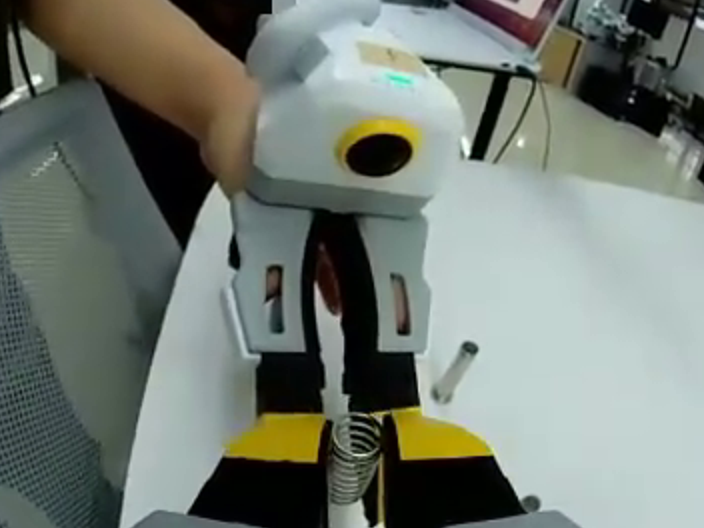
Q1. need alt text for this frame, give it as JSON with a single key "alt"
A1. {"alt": "Wrist-camera view of a gripper with black and yellow fingers at a coiled metal spring over a white table, with a person's arm at the upper left."}

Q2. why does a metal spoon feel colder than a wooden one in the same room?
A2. Metal conducts heat away from your hand faster than wood does, so it feels colder at the same temperature.

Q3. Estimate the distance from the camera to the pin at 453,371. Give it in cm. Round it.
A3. 26

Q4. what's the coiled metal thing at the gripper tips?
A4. a spring

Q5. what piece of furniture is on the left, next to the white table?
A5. a grey mesh-backed chair

